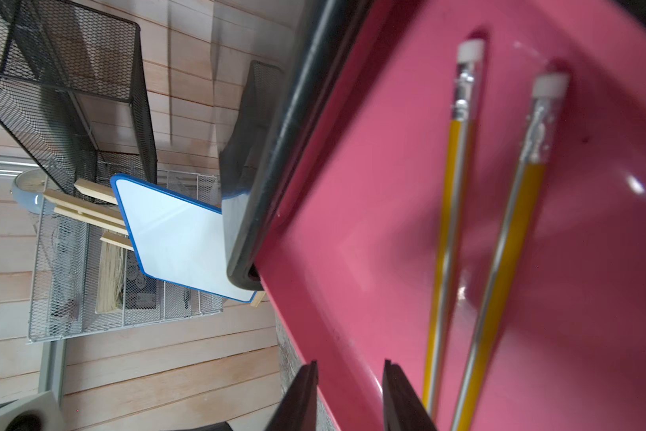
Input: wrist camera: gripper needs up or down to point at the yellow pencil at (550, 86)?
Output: up
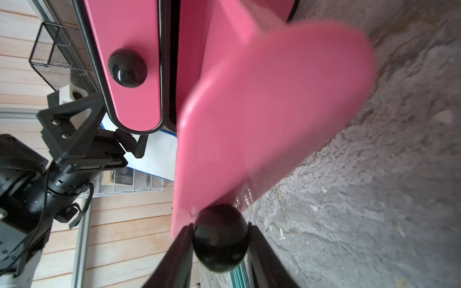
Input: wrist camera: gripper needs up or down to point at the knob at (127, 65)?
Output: up
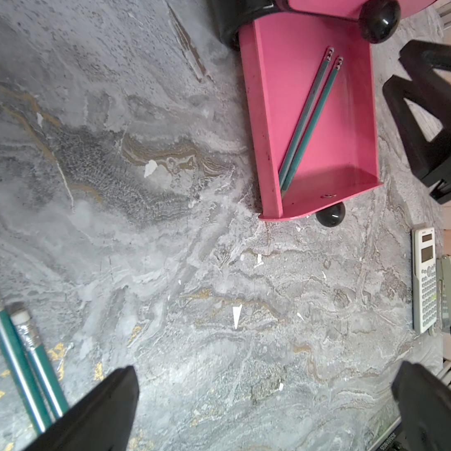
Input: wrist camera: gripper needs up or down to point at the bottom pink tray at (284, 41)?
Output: up
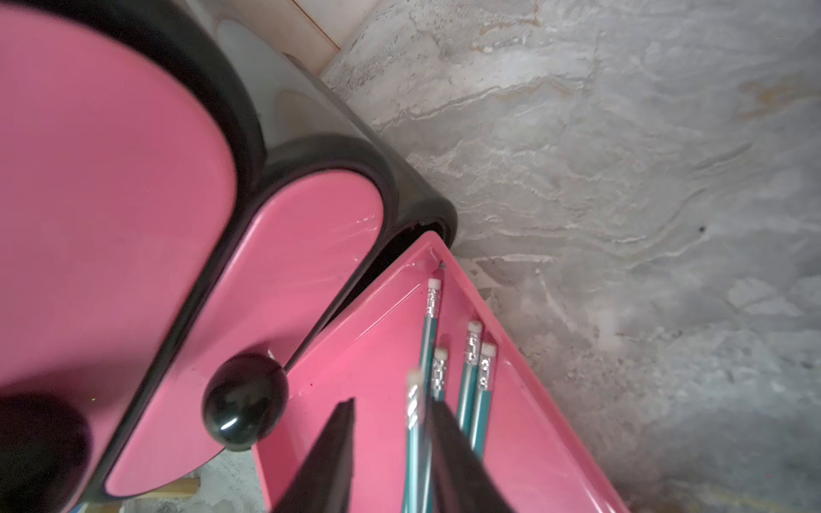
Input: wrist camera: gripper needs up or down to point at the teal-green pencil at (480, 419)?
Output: down
